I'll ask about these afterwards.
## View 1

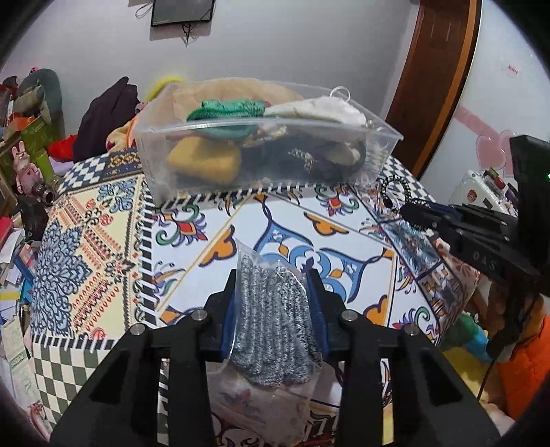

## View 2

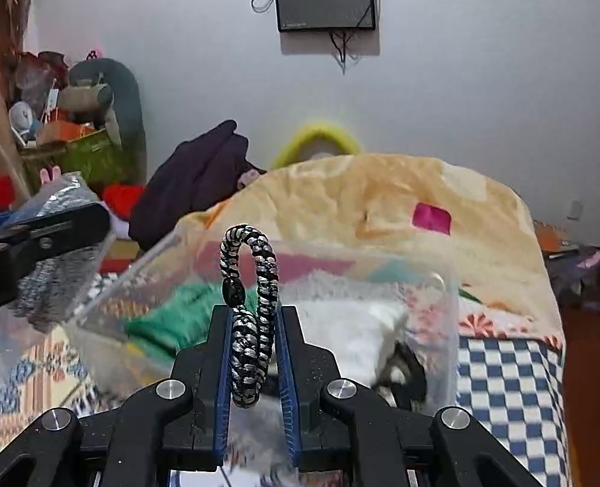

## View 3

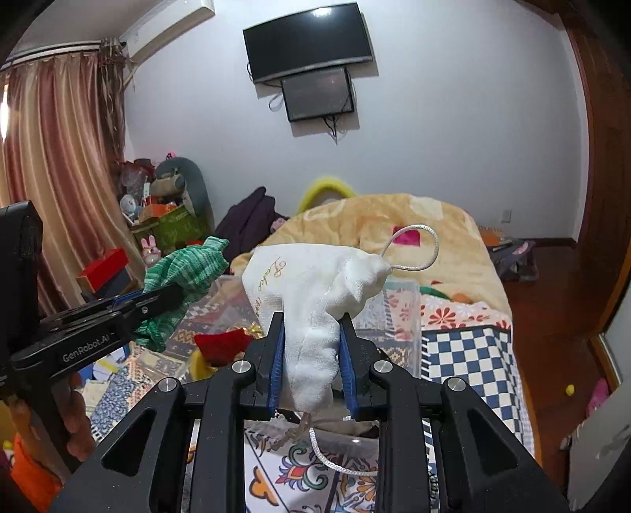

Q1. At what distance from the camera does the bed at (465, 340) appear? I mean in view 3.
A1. 224 mm

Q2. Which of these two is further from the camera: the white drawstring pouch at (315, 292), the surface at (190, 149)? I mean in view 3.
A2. the surface at (190, 149)

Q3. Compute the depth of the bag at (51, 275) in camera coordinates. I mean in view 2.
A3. 138 mm

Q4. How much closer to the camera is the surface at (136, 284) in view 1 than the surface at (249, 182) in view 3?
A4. 1506 mm

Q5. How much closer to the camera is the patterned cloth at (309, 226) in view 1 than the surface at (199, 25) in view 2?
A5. 1256 mm

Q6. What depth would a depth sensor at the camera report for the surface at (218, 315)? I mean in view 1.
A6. 79 mm

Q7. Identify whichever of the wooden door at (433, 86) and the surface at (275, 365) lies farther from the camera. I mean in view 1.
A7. the wooden door at (433, 86)

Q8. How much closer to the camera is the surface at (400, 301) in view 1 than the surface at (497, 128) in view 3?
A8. 873 mm

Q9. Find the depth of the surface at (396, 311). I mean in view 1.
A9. 138 mm

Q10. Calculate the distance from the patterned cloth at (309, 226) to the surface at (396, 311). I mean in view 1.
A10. 105 mm

